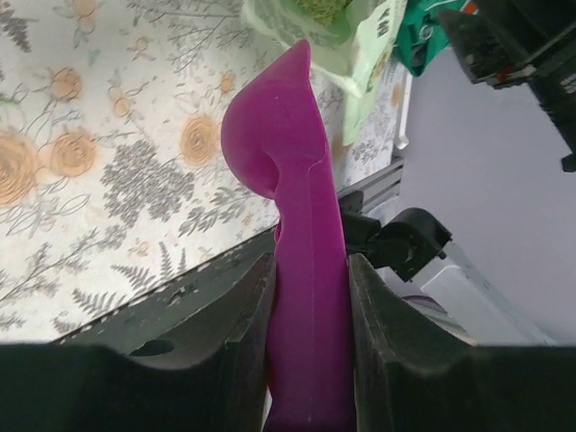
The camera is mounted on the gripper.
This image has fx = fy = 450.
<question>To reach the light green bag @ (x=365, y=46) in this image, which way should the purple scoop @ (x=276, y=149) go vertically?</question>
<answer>up</answer>
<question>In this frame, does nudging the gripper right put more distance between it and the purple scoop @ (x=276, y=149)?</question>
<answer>yes</answer>
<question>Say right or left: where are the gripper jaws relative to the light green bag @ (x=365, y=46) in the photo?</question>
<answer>left</answer>
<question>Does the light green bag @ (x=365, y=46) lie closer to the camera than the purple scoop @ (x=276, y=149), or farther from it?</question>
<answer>farther</answer>
